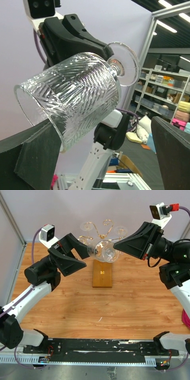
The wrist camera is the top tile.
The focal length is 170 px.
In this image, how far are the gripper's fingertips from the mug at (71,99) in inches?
1.6

